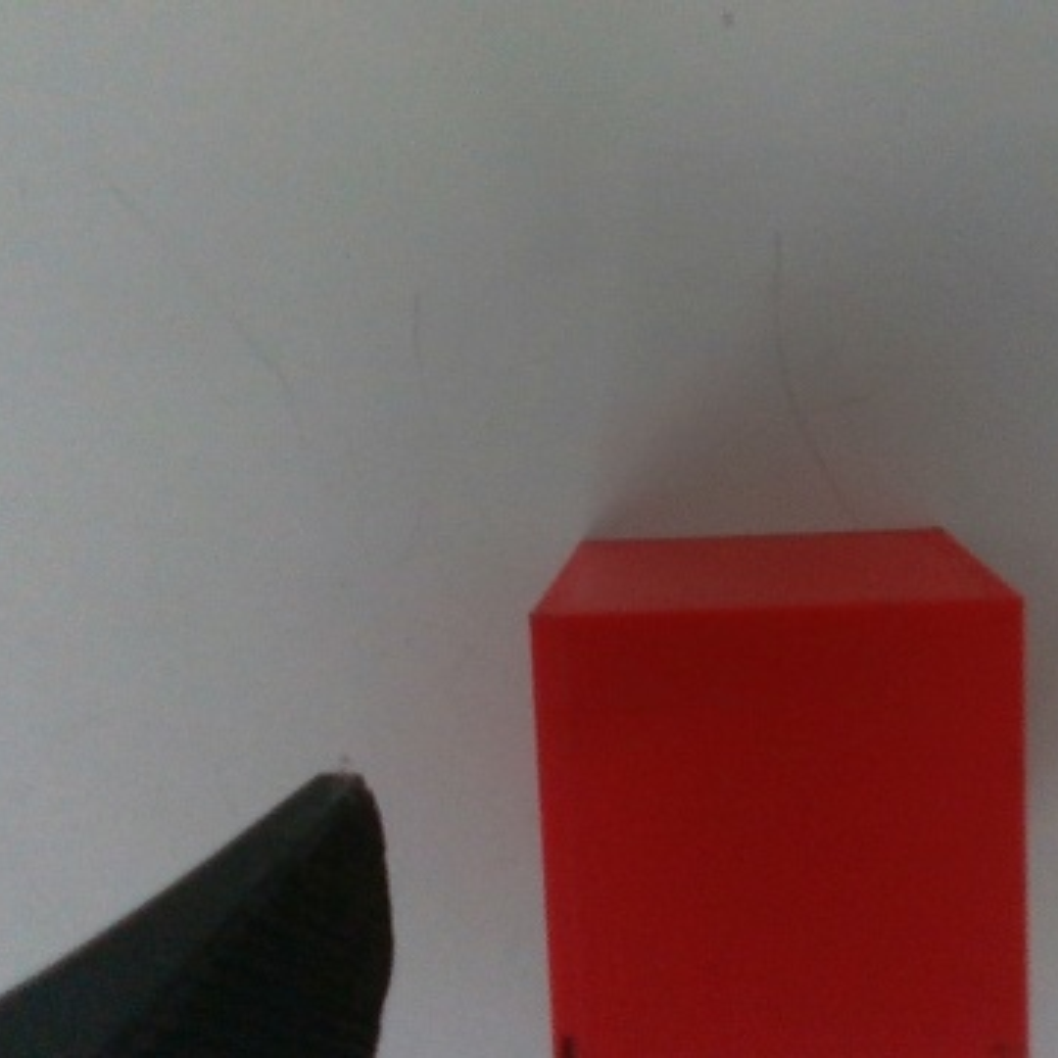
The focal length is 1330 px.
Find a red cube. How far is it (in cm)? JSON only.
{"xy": [783, 768], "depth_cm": 13.5}
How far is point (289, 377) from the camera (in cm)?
16.8
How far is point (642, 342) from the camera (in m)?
0.17
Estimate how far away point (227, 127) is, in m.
0.16
